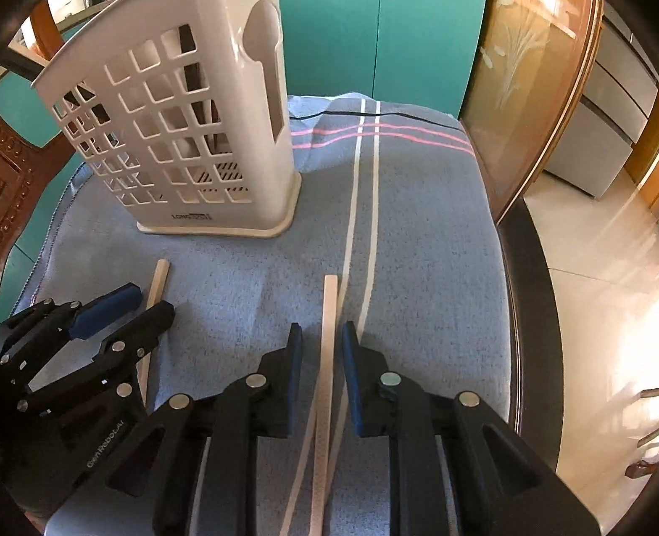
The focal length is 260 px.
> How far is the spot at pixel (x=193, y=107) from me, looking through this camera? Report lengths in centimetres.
8.1
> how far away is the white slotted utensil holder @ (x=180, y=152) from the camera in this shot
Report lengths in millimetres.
101
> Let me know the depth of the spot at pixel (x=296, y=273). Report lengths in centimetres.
13.9
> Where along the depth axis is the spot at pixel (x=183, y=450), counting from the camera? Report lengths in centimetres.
4.9
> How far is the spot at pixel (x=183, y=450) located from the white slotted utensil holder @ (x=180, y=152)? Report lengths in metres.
0.122
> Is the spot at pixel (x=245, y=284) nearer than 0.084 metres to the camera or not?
no
